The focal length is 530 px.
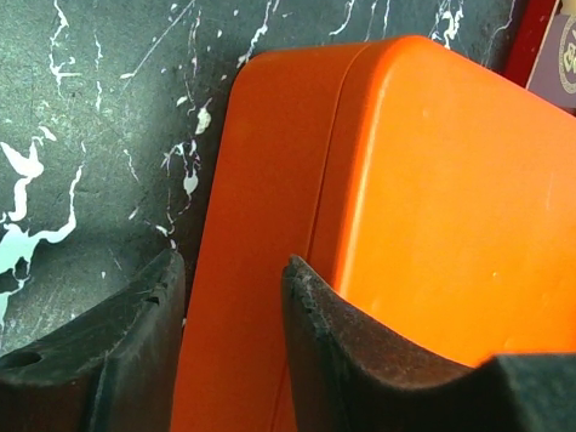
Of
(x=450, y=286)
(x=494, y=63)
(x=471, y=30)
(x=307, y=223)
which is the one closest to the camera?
(x=307, y=223)

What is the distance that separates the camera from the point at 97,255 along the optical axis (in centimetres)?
16.3

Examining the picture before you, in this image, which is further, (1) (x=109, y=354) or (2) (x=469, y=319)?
(2) (x=469, y=319)

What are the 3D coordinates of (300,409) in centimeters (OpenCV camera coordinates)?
(0.2, 4.2, 11.6)

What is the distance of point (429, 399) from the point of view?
0.04 m

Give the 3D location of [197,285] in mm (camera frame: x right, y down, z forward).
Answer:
(-32, 24, 180)

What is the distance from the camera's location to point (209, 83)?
0.18 metres

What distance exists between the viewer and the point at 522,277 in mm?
215

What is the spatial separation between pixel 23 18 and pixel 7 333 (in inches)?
3.54

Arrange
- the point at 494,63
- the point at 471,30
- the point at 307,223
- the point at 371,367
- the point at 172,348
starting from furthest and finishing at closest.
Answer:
the point at 494,63
the point at 471,30
the point at 307,223
the point at 172,348
the point at 371,367

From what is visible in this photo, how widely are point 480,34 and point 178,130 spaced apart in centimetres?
20.0

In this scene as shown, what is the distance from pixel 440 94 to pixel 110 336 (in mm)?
121

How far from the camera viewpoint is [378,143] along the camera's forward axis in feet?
0.48

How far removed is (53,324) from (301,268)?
3.28 inches

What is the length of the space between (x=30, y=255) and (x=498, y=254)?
0.529 feet

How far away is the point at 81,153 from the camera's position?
15.3 centimetres

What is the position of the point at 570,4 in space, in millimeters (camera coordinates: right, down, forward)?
(183, -138, 353)

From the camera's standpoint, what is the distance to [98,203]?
6.29 inches

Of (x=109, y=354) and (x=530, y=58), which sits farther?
(x=530, y=58)

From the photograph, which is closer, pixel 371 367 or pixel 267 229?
pixel 371 367

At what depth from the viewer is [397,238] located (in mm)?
158

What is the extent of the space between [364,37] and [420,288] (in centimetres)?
11.8

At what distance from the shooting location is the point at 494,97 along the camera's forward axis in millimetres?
182
